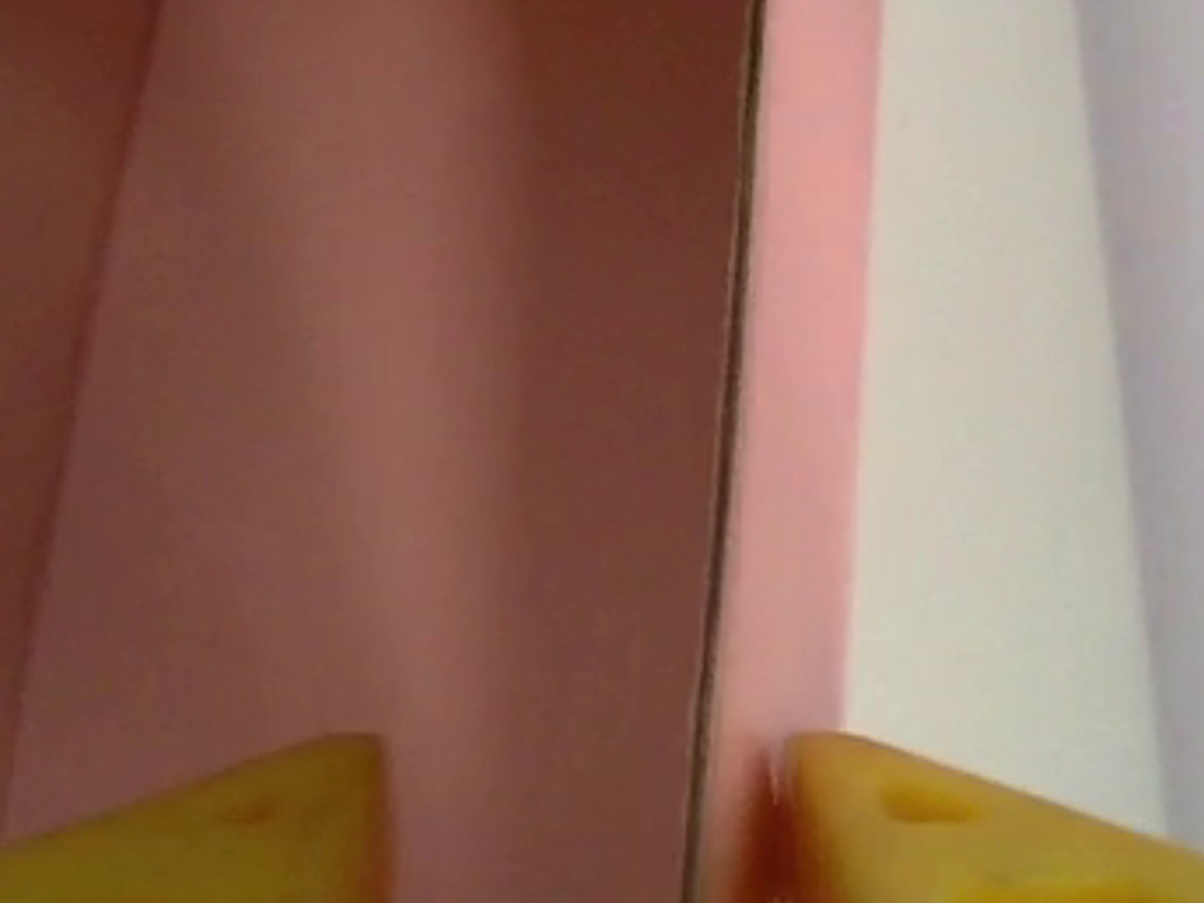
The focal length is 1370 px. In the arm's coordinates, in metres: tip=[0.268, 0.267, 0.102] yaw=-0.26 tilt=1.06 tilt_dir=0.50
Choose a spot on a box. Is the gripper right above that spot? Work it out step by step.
Box: at (71, 344)
Where the gripper would land: (594, 791)
Gap right in the picture ≈ 0.010 m, after correcting for the viewing angle (in raw pixels, the point is left of the landing spot)
Gap up in the picture ≈ 0.040 m
Picture right, in the arm's axes = (cos(yaw), sin(yaw)) = (cos(-0.26), sin(-0.26)) = (0.966, -0.257)
Picture up, in the arm's axes = (-sin(yaw), cos(yaw)) = (0.257, 0.966)
Move = gap right × picture right + gap up × picture up = 0.010 × (0.966, -0.257) + 0.040 × (0.257, 0.966) = (0.020, 0.036) m
New position = tip + move = (0.268, 0.267) + (0.020, 0.036) = (0.288, 0.303) m
Distance to move = √(0.020² + 0.036²) = 0.041 m
Lined up (within 0.02 m)? 0.041 ≥ 0.02, so no
